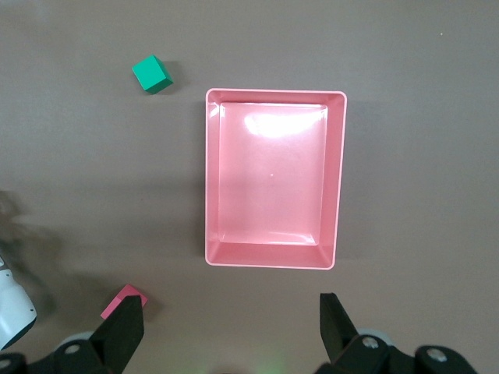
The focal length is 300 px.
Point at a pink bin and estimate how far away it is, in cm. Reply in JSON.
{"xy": [274, 142], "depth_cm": 62.0}
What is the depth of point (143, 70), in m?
0.56
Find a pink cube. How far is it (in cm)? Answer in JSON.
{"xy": [130, 288], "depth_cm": 67.7}
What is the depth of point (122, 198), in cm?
65.3
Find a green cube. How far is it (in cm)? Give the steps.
Pixel: (151, 73)
Edges: (140, 82), (164, 67)
Apparent size = sqrt((164 - 140)**2 + (82 - 67)**2) = 28 px
True size ~ 5.4 cm
Distance = focal length * true size / apparent size = 300 * 5.4 / 28 = 57.9 cm
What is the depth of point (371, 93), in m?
0.60
